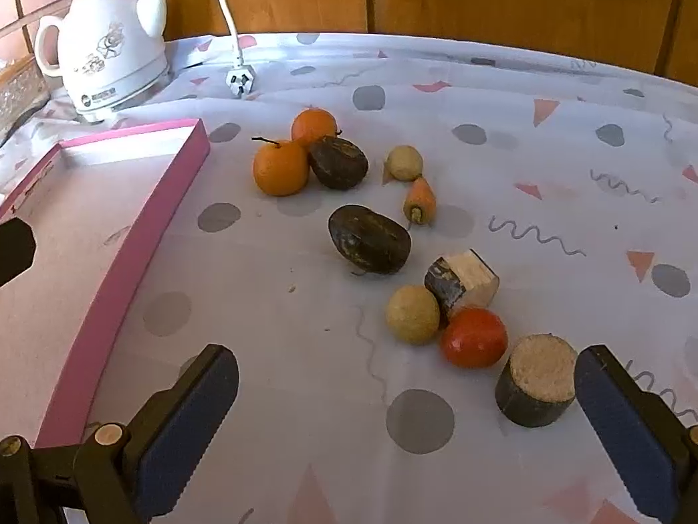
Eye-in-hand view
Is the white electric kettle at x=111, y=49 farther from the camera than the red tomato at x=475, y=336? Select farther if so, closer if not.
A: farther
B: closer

A

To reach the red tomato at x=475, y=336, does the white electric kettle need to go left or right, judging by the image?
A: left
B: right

B

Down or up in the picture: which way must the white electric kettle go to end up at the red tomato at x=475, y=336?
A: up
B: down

B

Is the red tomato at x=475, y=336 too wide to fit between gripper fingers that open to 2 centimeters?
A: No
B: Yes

B

